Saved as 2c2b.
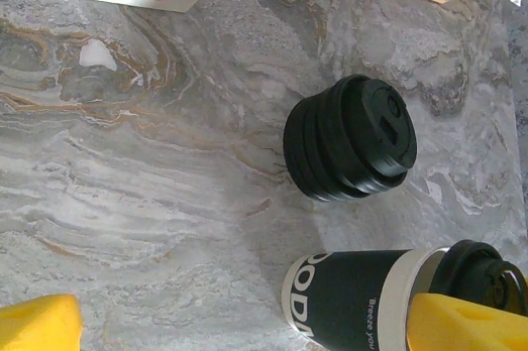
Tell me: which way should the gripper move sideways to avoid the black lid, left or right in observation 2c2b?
Left
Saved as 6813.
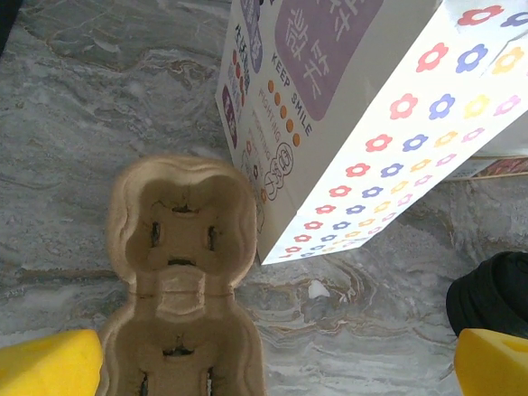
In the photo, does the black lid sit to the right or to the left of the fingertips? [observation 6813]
Right
